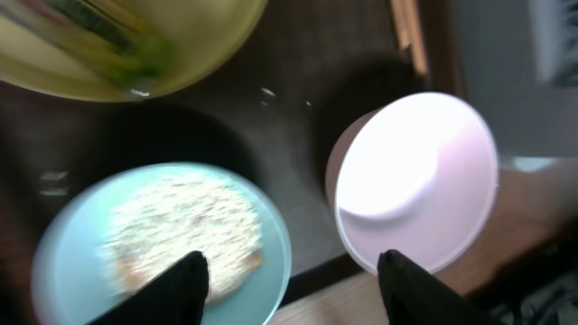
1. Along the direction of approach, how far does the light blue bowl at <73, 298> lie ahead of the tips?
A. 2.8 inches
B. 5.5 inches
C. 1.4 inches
C.
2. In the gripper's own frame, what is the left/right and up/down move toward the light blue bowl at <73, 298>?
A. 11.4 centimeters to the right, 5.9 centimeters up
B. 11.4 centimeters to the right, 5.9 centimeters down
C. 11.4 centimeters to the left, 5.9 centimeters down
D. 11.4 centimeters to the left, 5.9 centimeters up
C.
